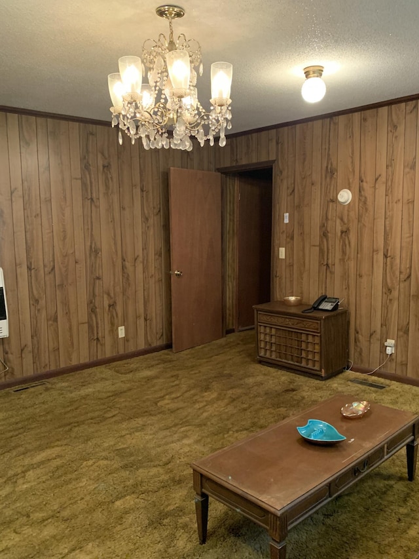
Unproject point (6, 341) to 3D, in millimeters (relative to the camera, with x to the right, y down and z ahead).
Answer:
(-1803, 552, 3883)

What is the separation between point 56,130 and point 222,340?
3001 mm

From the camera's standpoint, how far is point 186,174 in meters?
4.89

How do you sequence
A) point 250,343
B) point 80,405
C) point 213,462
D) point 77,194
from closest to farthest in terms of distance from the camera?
point 213,462 < point 80,405 < point 77,194 < point 250,343

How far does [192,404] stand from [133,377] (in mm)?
899

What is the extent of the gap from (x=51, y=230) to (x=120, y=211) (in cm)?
77

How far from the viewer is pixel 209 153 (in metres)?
5.45

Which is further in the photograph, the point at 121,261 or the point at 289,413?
the point at 121,261

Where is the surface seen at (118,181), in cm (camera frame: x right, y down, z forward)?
(-95, -101, 454)

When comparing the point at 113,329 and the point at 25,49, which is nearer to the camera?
the point at 25,49

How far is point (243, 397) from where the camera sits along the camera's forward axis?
3615 millimetres

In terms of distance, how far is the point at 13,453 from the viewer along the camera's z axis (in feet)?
9.03

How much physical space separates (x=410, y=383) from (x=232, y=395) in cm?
160

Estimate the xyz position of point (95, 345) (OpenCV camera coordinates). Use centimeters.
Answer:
(-117, 68, 450)

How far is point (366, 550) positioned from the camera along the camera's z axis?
1.89m

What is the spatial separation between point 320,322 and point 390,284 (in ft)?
2.39

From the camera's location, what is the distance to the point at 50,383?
3990 millimetres

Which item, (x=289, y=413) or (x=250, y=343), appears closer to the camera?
(x=289, y=413)

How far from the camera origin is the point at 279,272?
488 cm

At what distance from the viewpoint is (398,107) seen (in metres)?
3.79

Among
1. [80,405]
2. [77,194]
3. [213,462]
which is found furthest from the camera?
[77,194]

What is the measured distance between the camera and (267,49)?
264 cm

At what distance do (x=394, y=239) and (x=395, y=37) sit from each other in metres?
1.86
